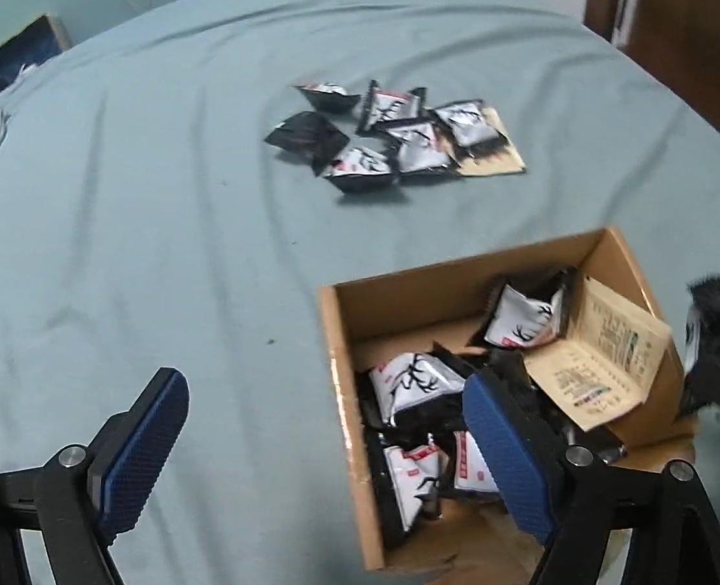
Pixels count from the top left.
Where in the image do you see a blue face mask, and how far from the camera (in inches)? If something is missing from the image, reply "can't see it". can't see it
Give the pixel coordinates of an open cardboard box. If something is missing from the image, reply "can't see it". x=342, y=377
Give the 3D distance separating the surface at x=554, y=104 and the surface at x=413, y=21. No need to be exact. About 10 in
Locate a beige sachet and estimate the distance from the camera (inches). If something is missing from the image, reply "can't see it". x=598, y=358, 9 in
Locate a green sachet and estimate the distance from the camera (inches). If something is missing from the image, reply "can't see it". can't see it
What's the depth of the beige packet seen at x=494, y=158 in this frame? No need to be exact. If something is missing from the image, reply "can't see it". About 13 in
